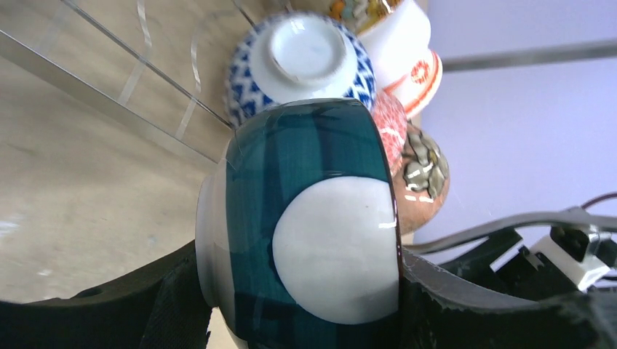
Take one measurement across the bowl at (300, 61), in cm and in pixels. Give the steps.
True size ≈ 9.5 cm
Edges: (227, 74), (367, 56)
Apparent size = √((367 - 227)² + (74 - 56)²) = 141 px
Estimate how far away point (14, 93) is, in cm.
16.6
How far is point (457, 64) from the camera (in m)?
0.407
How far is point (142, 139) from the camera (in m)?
0.222
